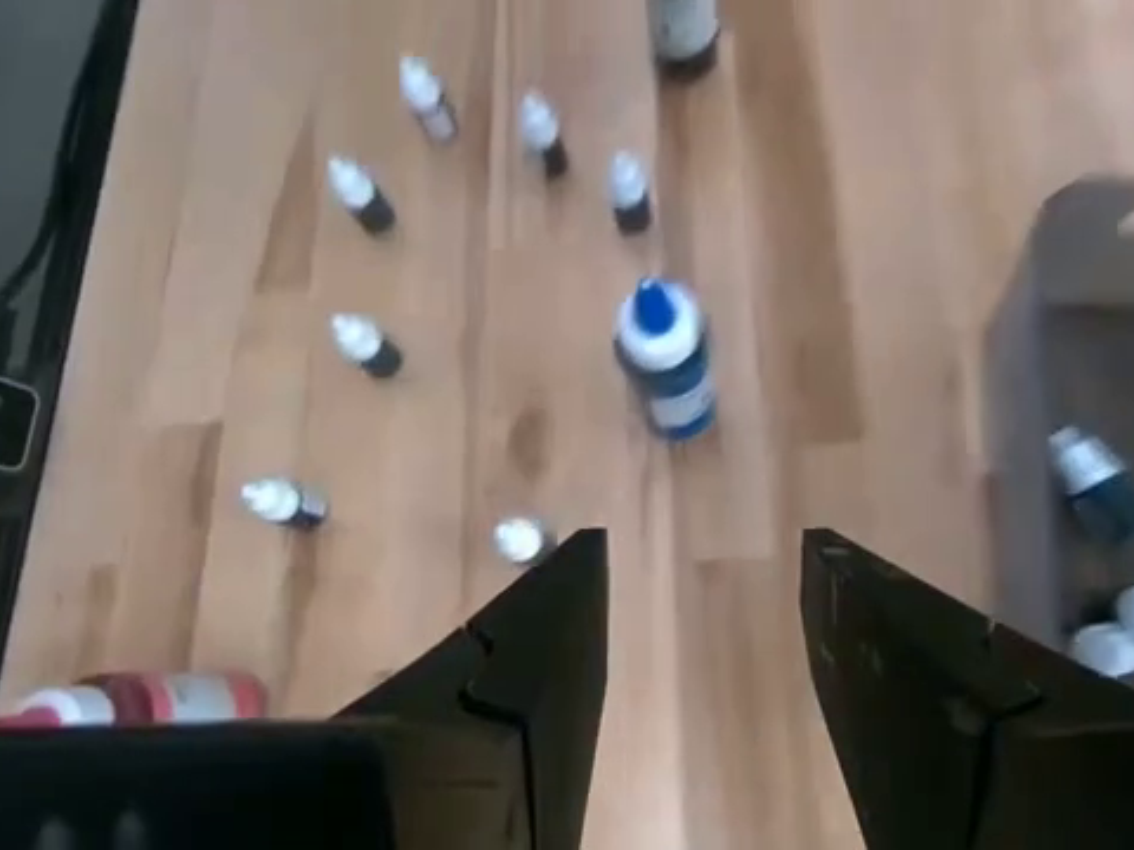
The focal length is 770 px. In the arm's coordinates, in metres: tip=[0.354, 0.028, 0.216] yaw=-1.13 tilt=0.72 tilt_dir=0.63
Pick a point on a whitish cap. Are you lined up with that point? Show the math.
Whitish cap: pixel (1111, 650)
Spot straight below the gripper: (749, 654)
Offset right in the image ≈ 0.125 m
Offset up in the image ≈ -0.002 m
Image right, in the arm's axes = (cos(yaw), sin(yaw)) = (cos(-1.13), sin(-1.13)) = (0.427, -0.904)
Image up, in the arm's axes = (-sin(yaw), cos(yaw)) = (0.904, 0.427)
Move = offset right · image right + offset up · image up = 0.125 · (0.427, -0.904) + (-0.002) · (0.904, 0.427) = (0.052, -0.114) m
Target = tip + move = (0.354, 0.028) + (0.052, -0.114) = (0.406, -0.086) m
Distance to move = √(0.052² + (-0.114)²) = 0.125 m
Lined up (within 0.02 m)? 0.125 ≥ 0.02, so no
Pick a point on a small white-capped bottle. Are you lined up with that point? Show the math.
Small white-capped bottle: pixel (367, 345)
Spot straight below the gripper: (749, 654)
Offset right in the image ≈ -0.164 m
Offset up in the image ≈ 0.130 m
Image right, in the arm's axes = (cos(yaw), sin(yaw)) = (cos(-1.13), sin(-1.13)) = (0.427, -0.904)
Image up, in the arm's axes = (-sin(yaw), cos(yaw)) = (0.904, 0.427)
Move = offset right · image right + offset up · image up = -0.164 · (0.427, -0.904) + 0.130 · (0.904, 0.427) = (0.047, 0.204) m
Target = tip + move = (0.354, 0.028) + (0.047, 0.204) = (0.401, 0.232) m
Distance to move = √(0.047² + 0.204²) = 0.209 m
Lined up (within 0.02 m)? 0.209 ≥ 0.02, so no
